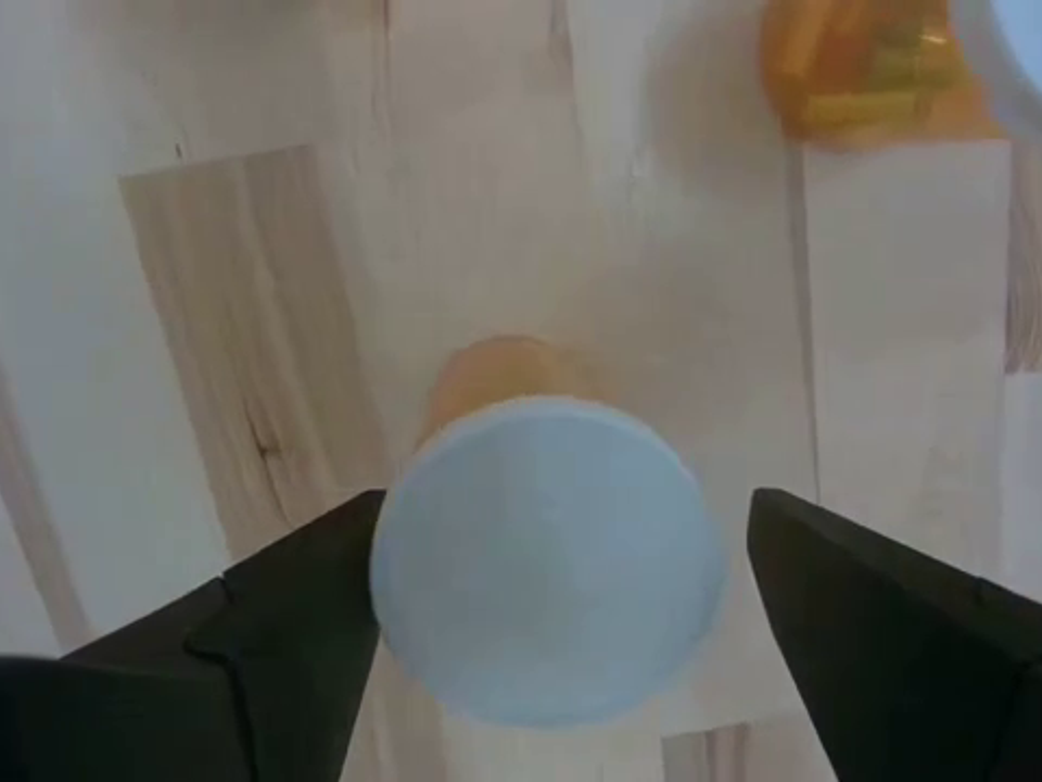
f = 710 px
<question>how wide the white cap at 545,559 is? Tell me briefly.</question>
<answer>About 4.4 centimeters across.</answer>
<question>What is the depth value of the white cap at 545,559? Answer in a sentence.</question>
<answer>It's roughly 8.6 centimeters from the lens.</answer>
